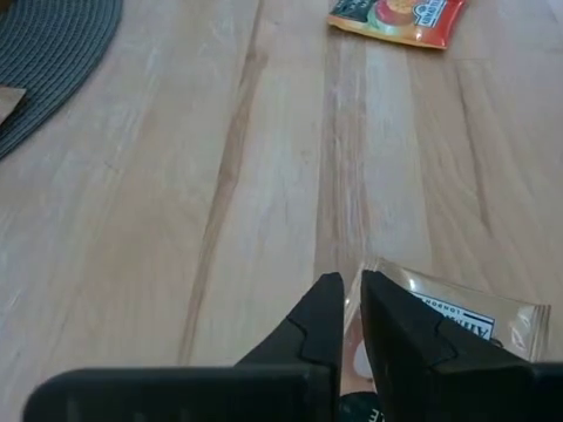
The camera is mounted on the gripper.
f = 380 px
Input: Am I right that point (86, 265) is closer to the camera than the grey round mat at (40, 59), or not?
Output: yes
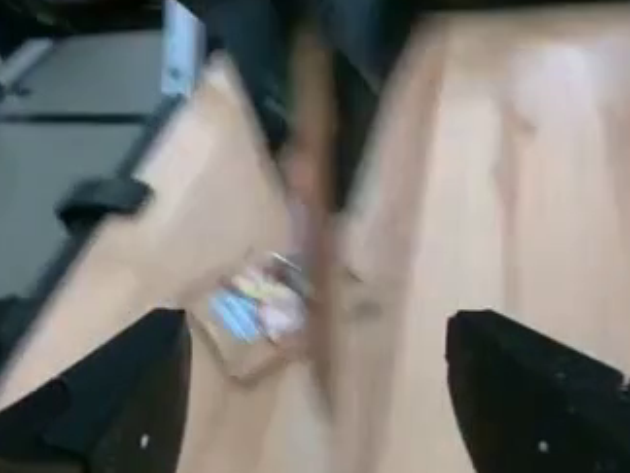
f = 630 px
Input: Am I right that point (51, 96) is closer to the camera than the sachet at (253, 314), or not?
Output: no
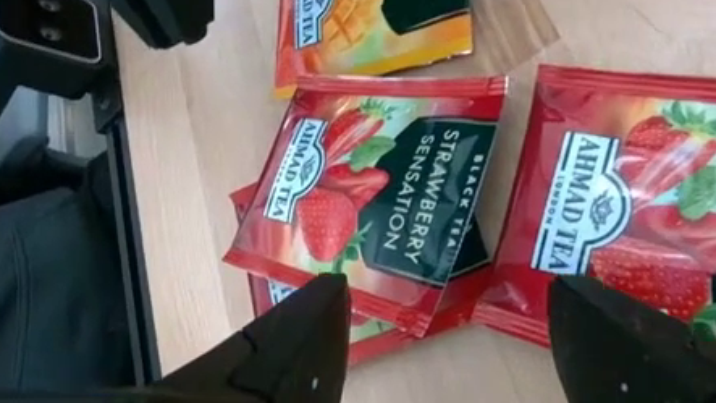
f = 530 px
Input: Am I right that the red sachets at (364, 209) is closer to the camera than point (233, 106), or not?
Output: yes
